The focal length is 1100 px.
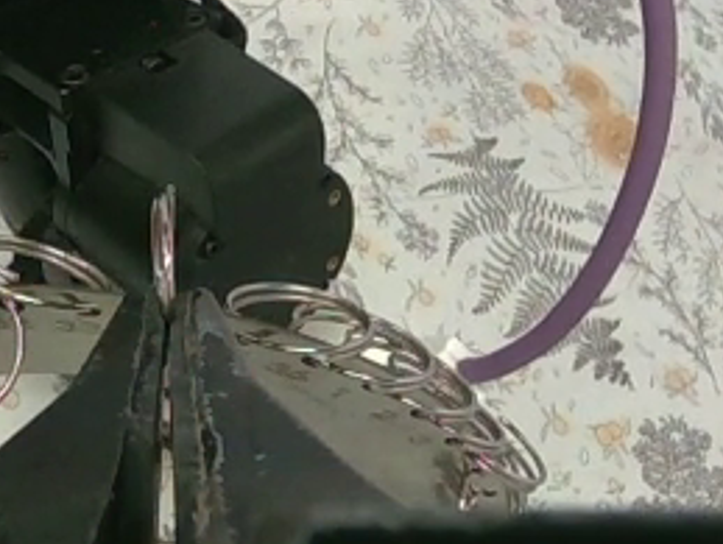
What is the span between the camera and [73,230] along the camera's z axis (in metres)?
0.264

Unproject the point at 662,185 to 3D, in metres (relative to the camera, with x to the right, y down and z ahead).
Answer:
(0.173, -0.052, 0.673)

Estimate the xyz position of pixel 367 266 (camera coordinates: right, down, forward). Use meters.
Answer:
(0.001, -0.004, 0.562)

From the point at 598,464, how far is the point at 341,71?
247 mm

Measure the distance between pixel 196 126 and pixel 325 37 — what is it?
1.334 feet

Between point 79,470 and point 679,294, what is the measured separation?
58.3 centimetres

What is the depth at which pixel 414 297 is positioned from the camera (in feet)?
1.854

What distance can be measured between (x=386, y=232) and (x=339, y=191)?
316 mm

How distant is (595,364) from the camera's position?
1.928ft

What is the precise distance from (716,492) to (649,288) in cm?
11.2

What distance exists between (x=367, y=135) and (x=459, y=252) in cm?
8.1

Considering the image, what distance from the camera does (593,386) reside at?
580 mm

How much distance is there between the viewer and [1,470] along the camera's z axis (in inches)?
3.34

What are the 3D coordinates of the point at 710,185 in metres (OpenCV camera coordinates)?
(0.204, -0.053, 0.688)

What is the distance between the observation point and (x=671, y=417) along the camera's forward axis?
59.0 cm

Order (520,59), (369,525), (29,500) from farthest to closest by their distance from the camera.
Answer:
(520,59), (29,500), (369,525)

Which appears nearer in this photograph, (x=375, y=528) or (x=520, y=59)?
(x=375, y=528)

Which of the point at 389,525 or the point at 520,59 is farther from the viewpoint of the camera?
the point at 520,59

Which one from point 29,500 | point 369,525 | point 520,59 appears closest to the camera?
point 369,525

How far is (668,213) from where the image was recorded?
26.06 inches

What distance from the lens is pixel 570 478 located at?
54.9 centimetres

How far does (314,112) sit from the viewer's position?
0.246 meters
